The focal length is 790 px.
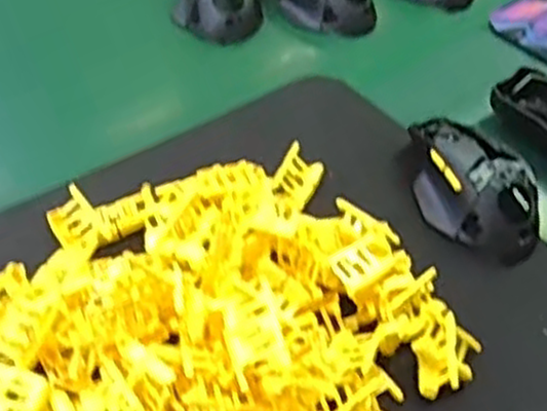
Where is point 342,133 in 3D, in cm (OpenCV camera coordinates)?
(5.0, -5.2, 57.1)

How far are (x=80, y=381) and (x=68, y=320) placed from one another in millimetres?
33

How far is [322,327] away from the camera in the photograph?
435 mm

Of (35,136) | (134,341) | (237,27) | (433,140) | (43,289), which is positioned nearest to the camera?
(134,341)

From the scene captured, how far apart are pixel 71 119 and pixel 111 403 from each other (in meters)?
0.498

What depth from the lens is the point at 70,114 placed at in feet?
2.705

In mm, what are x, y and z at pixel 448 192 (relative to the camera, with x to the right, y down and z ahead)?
(112, -8, 505)

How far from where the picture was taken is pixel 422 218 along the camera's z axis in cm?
51.1

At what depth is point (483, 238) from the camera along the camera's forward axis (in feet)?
1.618

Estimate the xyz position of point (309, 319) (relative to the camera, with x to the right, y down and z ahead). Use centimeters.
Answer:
(1.9, 6.1, 42.8)

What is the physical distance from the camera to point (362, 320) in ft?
1.454

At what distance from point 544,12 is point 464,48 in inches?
3.02

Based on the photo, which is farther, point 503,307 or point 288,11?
point 288,11

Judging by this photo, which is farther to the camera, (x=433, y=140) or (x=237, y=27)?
(x=237, y=27)

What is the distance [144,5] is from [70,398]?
561 mm

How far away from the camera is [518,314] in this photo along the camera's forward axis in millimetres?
462

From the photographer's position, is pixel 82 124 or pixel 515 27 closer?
pixel 515 27

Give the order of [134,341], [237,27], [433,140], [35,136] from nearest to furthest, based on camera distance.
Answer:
[134,341], [433,140], [237,27], [35,136]

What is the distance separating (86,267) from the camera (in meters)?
0.445

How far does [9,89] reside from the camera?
794mm

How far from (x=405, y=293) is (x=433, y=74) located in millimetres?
315

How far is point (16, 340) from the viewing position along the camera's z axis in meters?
0.398

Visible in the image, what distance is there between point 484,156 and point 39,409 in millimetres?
304
